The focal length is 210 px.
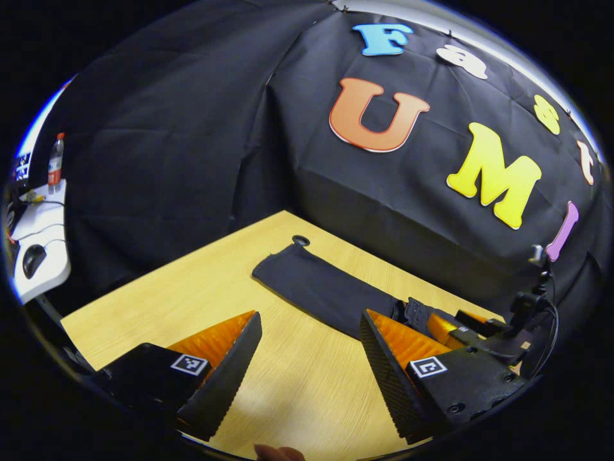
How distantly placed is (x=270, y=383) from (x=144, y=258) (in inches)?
29.36

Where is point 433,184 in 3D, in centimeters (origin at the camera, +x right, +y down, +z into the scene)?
(39.5, -16.8, 54.1)

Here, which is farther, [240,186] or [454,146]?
[240,186]

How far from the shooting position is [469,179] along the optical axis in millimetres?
482

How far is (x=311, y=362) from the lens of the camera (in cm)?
24.9

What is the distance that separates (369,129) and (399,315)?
2.044 ft

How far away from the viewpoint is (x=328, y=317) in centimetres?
34.2

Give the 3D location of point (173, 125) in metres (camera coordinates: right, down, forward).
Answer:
(-0.454, -0.402, 0.493)

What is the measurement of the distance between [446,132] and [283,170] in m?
0.608

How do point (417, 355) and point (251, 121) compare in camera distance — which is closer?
point (417, 355)

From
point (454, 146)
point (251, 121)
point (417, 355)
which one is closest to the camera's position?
point (417, 355)

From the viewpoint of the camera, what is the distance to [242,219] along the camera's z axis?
2.877ft

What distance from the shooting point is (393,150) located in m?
0.560

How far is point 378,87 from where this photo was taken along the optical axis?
50.8 cm

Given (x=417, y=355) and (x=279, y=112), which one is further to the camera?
(x=279, y=112)

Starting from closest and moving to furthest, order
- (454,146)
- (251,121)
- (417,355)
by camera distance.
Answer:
(417,355) < (454,146) < (251,121)

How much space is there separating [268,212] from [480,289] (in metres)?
0.978

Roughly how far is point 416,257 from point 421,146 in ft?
1.406

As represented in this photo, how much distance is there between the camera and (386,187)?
1.961 feet

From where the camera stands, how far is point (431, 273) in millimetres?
638

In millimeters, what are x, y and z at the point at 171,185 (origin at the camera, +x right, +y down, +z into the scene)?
(-489, -185, 606)

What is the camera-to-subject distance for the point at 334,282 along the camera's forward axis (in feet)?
1.444

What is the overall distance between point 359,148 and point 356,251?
0.384 m
